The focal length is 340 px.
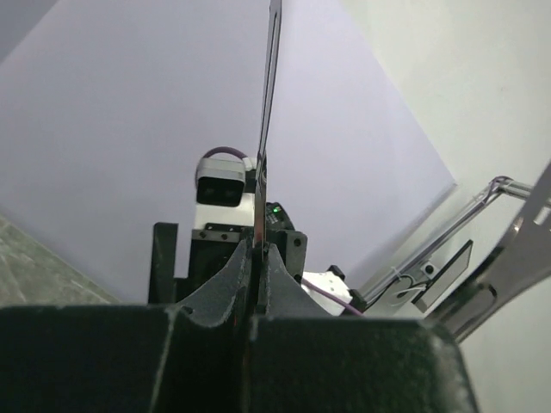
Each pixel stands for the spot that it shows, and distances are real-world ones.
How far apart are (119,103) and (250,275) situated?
0.766 m

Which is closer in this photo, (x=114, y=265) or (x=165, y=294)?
(x=165, y=294)

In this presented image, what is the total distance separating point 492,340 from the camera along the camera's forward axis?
1.325 m

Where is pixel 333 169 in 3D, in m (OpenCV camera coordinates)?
(0.160, -0.107, 0.913)

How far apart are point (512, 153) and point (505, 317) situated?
0.667 metres

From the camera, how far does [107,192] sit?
793 mm

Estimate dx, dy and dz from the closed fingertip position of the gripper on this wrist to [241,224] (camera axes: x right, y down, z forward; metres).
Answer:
(-0.027, -0.002, 0.188)

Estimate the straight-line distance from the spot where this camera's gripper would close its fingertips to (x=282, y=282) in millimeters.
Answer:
54

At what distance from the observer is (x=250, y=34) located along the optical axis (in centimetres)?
75.1

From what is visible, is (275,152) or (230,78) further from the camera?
(275,152)

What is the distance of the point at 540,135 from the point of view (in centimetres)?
105.7

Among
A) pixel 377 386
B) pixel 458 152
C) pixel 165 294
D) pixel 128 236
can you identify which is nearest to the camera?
pixel 377 386

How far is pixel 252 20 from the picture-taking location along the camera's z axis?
74.3cm

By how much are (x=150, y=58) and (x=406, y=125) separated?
0.670m

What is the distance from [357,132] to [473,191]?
18.54 inches

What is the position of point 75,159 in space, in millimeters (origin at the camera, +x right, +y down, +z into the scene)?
(-453, -112, 760)

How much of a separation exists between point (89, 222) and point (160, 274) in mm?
637

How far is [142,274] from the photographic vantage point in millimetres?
870

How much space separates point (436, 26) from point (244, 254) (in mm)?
1014

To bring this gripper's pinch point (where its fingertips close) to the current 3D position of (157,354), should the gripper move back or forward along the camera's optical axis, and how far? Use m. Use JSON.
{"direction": "back", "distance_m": 0.115}

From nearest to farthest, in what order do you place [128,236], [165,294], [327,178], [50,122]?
1. [165,294]
2. [50,122]
3. [128,236]
4. [327,178]

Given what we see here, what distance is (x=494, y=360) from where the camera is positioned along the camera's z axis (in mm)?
1363

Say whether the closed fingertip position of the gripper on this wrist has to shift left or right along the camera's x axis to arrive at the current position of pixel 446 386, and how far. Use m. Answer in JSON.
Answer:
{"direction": "right", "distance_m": 0.021}

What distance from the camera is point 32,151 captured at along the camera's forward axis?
2.424ft

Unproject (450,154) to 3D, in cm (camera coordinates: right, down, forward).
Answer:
(53.0, -16.3, 100.7)

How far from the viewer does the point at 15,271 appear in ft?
2.126

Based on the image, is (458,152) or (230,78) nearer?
(230,78)
